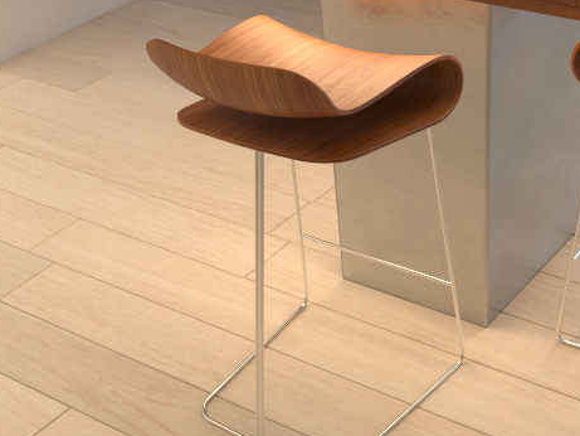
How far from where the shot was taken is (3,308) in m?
2.52

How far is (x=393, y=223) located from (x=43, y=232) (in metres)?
0.96

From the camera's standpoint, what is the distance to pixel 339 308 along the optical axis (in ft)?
7.86

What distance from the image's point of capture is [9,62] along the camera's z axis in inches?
148

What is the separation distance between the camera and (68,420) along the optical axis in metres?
2.16

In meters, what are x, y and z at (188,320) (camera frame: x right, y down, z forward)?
(-0.22, 0.23, 2.41)

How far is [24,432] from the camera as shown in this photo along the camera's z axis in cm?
214

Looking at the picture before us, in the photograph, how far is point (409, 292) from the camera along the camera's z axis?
2.38 m

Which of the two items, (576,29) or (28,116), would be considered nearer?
(576,29)

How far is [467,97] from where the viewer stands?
6.69ft

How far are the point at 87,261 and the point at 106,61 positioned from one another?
1.21 metres

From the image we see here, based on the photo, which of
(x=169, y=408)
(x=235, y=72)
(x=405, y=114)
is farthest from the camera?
(x=169, y=408)

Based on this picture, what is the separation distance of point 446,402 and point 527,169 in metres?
0.51

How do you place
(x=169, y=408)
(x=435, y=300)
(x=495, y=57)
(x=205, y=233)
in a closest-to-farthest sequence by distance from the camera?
(x=495, y=57) < (x=169, y=408) < (x=435, y=300) < (x=205, y=233)

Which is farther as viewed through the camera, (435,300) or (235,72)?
(435,300)

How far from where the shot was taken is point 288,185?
288 centimetres

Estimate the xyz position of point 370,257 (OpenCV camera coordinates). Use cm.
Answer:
(16, 8, 220)

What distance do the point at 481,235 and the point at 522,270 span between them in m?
0.24

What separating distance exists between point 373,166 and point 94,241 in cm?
81

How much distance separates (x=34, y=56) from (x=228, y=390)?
1.96 m

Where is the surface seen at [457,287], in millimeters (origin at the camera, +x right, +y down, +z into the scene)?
(351, 147, 2279)

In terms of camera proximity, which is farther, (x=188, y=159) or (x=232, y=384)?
(x=188, y=159)

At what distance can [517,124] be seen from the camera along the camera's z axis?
2.14 m
